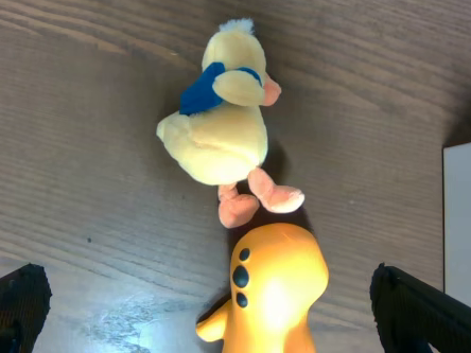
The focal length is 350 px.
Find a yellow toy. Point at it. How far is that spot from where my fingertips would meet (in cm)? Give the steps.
Where the fingertips would meet: pixel (202, 284), depth ~ 9.5 cm
Yellow toy: pixel (211, 135), depth ~ 22.1 cm
Ahead = object depth - fingertip depth = 22.1 - 9.5 = 12.6 cm
Right of the fingertips ~ 0.4 cm
Down from the fingertips ~ -5.2 cm
Total distance = sqrt(ahead**2 + right**2 + down**2) = sqrt(12.6**2 + 0.4**2 + (-5.2)**2) = 13.6 cm
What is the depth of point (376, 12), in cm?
30.6
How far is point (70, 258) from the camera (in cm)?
26.8
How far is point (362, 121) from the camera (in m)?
0.294
